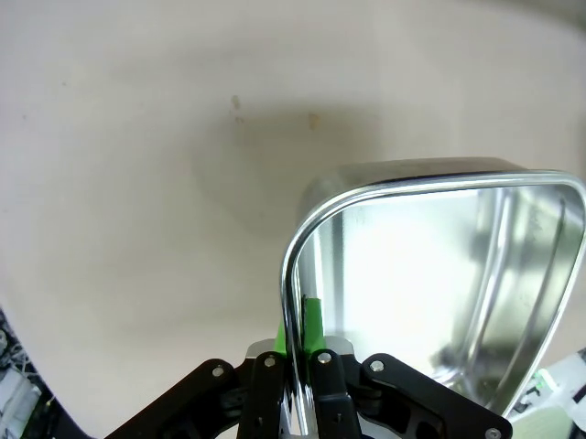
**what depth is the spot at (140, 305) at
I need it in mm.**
290

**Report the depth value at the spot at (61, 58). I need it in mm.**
196

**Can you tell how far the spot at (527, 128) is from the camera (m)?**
0.259

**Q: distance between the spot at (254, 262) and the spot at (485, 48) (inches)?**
11.0

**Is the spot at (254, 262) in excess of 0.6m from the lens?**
No

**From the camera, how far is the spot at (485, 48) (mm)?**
226

